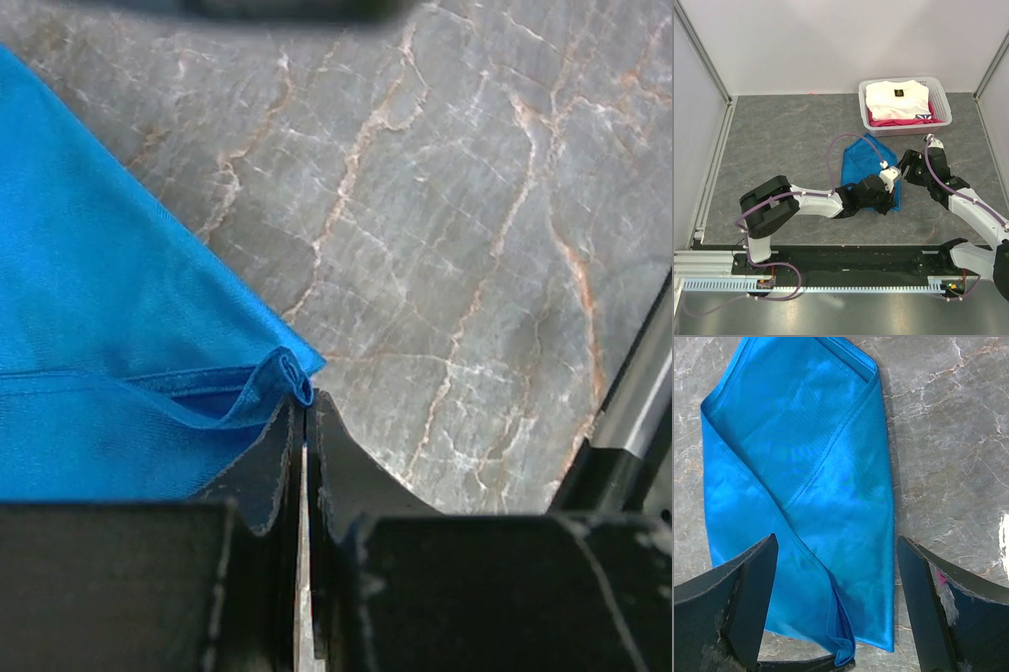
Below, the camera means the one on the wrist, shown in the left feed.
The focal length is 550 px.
<question>What depth would a depth sensor at the camera report for pixel (668,237)? [m]</question>
<answer>0.28 meters.</answer>
<question>Distance from camera: which is greater, pixel (504,127) or the curled napkin at (25,280)?</question>
<answer>Pixel (504,127).</answer>
<question>Assess if pixel (476,173) is at a larger distance from the camera than pixel (284,400).</question>
<answer>Yep.</answer>
<question>Find the distance between pixel (352,45) and the camera. [m]</question>
<answer>0.21 meters.</answer>
<question>At what distance from the camera does pixel (598,136) appear? [m]</question>
<answer>0.26 meters.</answer>
<question>Say the depth of pixel (460,440). [m]</question>
<answer>0.22 meters.</answer>
